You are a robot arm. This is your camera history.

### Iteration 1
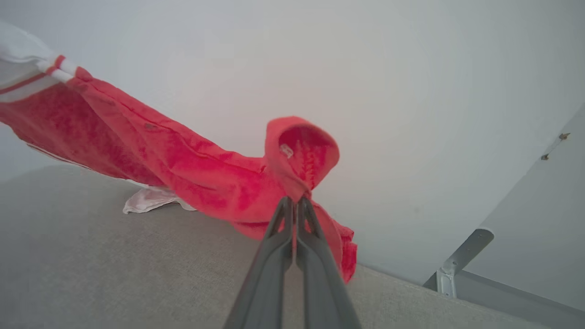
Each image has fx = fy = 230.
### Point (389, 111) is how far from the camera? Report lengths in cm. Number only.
32.7

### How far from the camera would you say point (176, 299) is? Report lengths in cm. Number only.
22.5


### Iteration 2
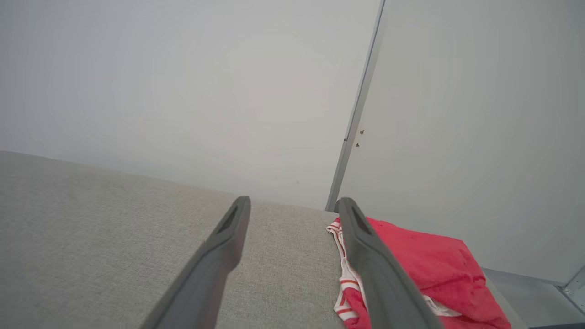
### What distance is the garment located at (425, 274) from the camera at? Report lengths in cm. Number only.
25.1

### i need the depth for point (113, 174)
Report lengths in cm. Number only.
41.8

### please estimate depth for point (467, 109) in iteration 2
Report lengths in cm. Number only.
58.7

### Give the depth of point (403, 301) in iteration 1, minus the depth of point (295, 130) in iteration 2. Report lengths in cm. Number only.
-36.8

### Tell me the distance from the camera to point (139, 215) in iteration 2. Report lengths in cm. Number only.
31.1

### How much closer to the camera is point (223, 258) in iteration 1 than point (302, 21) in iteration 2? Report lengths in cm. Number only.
22.7

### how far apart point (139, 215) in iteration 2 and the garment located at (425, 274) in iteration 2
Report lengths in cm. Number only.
37.4

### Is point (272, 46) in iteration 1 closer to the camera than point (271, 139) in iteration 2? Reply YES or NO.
YES.

